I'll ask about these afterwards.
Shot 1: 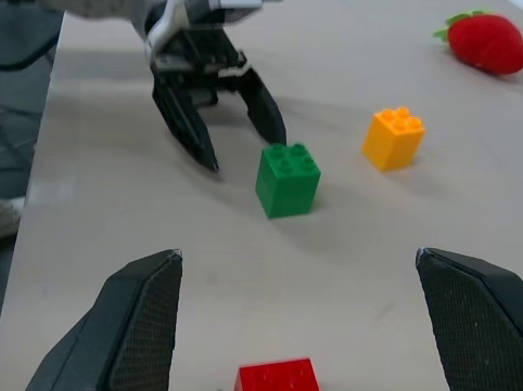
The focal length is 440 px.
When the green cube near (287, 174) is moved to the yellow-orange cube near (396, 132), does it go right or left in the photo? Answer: right
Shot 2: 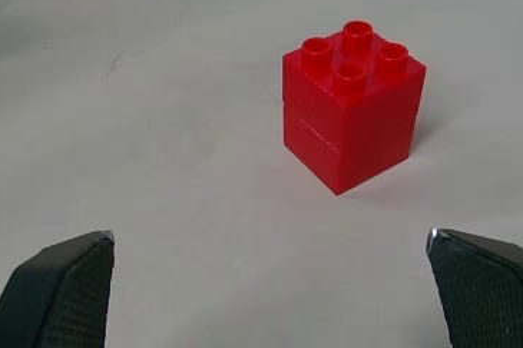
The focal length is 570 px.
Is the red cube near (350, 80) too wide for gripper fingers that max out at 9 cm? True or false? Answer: false
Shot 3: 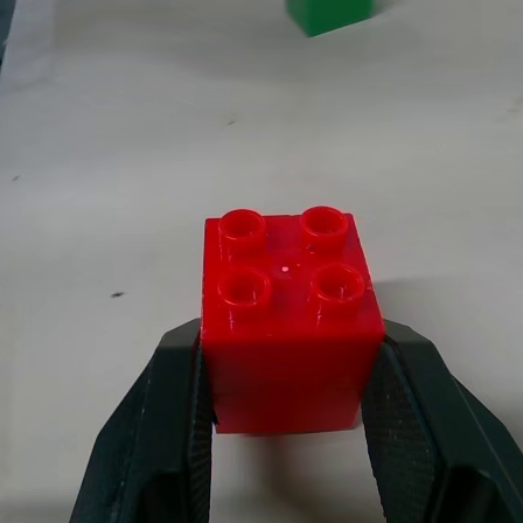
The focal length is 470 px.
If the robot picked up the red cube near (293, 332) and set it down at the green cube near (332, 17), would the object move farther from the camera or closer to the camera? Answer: farther
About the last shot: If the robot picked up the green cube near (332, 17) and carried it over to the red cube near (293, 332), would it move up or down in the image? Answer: down
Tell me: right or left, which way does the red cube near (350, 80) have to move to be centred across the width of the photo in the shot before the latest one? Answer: left
